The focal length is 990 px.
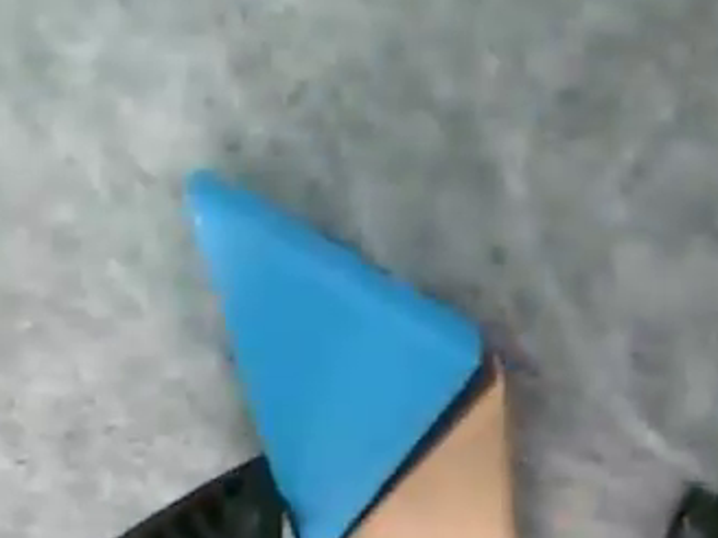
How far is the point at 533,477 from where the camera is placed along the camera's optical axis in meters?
0.12

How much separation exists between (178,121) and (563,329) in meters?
0.05

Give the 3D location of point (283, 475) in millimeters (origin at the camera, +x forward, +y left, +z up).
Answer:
(106, 8, -22)

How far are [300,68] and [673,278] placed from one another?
45mm

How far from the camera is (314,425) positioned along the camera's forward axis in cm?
10.2

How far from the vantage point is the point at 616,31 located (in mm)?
98

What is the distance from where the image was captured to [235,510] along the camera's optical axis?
0.351 ft

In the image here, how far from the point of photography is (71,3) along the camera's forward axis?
0.317ft

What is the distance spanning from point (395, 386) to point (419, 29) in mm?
35

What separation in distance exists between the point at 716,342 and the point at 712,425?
1.1 centimetres

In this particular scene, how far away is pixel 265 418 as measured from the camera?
0.10 m

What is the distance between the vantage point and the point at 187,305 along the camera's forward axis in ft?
0.36

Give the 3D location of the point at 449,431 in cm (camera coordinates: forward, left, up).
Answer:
(10.3, -0.9, -1.7)

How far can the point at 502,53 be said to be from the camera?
0.10 m

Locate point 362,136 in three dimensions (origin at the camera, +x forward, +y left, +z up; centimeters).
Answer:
(10.2, 0.0, 1.3)

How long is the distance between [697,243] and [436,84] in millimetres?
32

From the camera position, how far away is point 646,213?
10.5 cm

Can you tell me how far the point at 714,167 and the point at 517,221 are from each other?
20 mm
